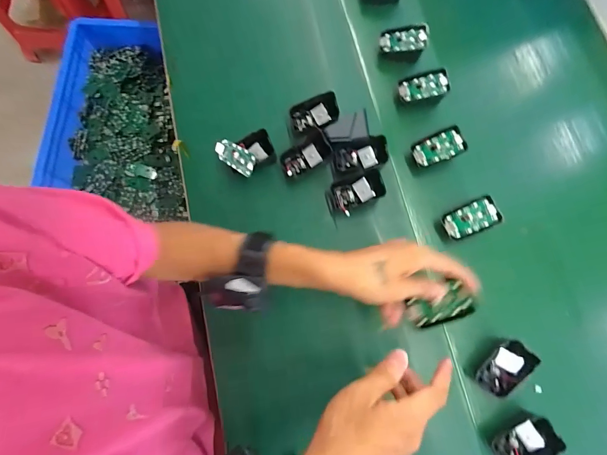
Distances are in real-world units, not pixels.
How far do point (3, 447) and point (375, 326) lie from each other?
1.163 ft

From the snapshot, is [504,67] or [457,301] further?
[504,67]

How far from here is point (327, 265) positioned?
34.4 centimetres

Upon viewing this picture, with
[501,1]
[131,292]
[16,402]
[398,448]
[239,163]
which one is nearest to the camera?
[16,402]

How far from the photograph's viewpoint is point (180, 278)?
15.62 inches

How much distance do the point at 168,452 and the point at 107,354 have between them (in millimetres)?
136

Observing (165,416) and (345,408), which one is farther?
(165,416)

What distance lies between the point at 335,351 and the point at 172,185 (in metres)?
0.650

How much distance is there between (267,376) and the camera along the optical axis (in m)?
0.438

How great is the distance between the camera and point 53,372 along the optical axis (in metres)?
0.241

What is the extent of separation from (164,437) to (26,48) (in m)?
1.565

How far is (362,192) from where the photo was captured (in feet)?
1.501

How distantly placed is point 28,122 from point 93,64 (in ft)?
2.848

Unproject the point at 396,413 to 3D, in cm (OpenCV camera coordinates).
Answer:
(7.9, 15.8, 28.9)

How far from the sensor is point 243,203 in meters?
0.523

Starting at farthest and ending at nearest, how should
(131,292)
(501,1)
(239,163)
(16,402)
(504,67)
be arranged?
(504,67) → (501,1) → (239,163) → (131,292) → (16,402)

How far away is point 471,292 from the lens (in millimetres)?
356

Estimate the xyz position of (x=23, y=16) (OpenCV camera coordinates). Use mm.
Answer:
(-1203, -907, 1459)

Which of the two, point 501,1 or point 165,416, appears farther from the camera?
point 501,1

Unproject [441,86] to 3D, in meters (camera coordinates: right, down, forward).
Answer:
(0.200, -0.205, 0.493)

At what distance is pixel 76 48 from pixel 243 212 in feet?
2.438

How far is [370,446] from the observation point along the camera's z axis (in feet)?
0.929

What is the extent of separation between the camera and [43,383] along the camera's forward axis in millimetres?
231
